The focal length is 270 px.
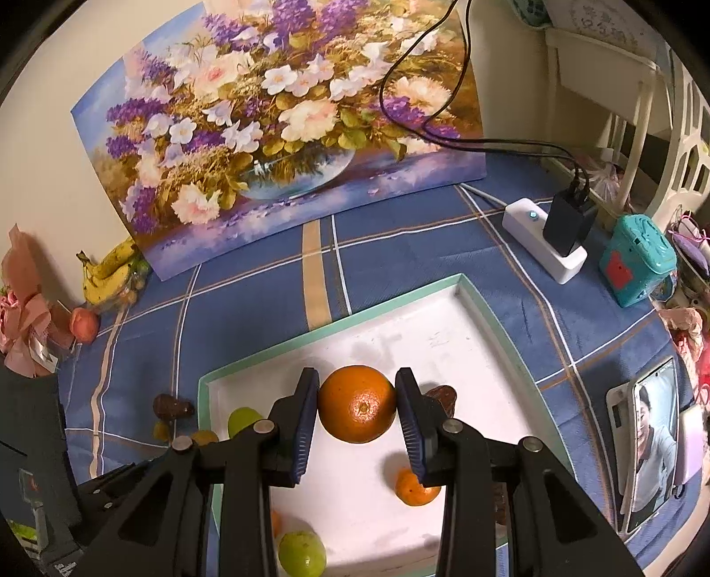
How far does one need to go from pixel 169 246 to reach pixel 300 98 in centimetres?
30.0

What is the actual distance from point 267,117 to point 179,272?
0.289m

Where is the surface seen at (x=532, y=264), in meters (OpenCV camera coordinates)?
(0.200, -0.031, 0.261)

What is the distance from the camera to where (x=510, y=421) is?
17.6 cm

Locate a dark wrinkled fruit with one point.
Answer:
(441, 394)

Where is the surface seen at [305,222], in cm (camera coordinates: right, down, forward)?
(-7.2, -9.6, 38.4)

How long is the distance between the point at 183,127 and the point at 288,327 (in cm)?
30.1

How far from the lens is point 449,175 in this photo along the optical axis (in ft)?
1.169

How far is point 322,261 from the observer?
0.322 m

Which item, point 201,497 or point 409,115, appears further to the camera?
point 409,115

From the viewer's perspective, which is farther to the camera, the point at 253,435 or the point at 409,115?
the point at 409,115

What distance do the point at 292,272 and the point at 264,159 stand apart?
15.7 centimetres

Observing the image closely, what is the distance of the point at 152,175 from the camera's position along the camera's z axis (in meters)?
0.290

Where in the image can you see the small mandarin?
(415, 486)

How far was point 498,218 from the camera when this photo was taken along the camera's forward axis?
31.2 cm

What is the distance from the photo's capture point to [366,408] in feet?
0.315

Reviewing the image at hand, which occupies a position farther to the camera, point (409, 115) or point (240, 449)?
point (409, 115)

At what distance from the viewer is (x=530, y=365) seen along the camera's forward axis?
200mm

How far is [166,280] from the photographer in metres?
0.402
